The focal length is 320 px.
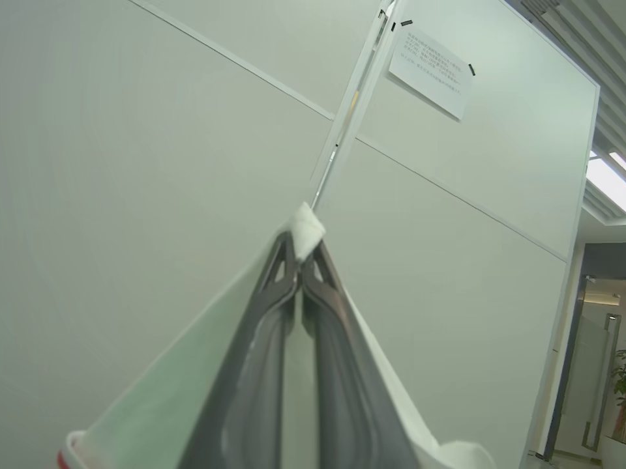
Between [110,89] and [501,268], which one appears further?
[501,268]

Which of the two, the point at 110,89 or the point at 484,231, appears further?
the point at 484,231

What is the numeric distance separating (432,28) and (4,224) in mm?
1003

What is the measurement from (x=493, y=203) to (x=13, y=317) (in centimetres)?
111.8

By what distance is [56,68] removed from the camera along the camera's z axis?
46.6cm

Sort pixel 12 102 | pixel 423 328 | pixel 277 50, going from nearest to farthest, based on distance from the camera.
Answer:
pixel 12 102
pixel 277 50
pixel 423 328

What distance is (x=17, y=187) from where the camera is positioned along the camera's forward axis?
1.518 feet

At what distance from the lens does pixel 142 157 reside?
541 millimetres

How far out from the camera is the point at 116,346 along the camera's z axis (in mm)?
553

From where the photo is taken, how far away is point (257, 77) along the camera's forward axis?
624 mm

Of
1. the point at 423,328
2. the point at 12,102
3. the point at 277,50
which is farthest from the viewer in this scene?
the point at 423,328

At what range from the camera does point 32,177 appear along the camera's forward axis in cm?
47.0

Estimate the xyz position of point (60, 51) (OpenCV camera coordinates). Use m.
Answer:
(-0.409, -0.299, 0.466)

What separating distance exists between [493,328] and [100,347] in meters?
0.959

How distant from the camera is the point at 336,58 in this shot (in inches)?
27.63

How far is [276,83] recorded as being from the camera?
0.644 meters

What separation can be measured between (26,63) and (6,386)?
536 millimetres

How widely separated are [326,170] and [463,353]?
0.624 m

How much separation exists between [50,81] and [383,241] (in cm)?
72.4

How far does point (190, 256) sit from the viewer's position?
0.596 metres

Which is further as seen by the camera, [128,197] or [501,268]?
[501,268]

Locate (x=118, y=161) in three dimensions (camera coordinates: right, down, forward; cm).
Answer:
(-33.7, -12.6, 52.3)

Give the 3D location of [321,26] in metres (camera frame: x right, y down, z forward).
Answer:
(0.019, -0.455, 0.679)
